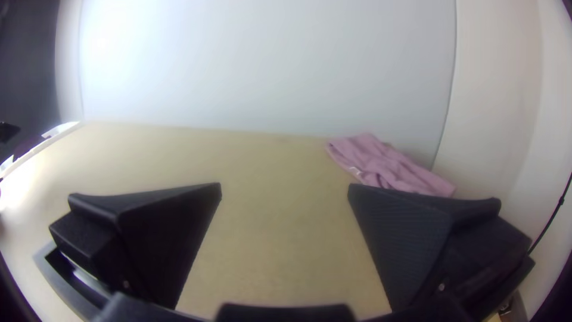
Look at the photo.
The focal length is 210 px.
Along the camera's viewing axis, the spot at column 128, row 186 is 289 millimeters out.
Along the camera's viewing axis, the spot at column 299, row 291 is 166 millimeters out.
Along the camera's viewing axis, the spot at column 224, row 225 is 250 millimeters out.
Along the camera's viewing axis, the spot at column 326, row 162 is 426 millimeters out.
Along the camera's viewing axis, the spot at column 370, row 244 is 80 millimeters out.
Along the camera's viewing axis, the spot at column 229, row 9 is 549 millimeters out.
